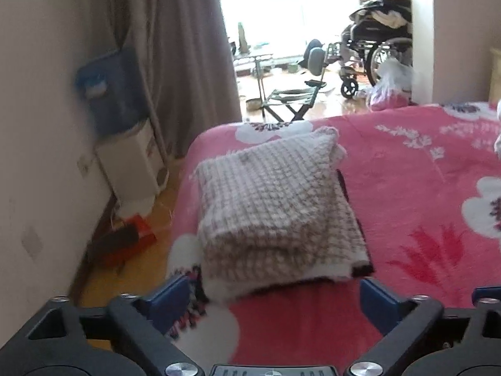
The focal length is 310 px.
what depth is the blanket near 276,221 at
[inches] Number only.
13.8
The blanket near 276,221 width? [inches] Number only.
7.9
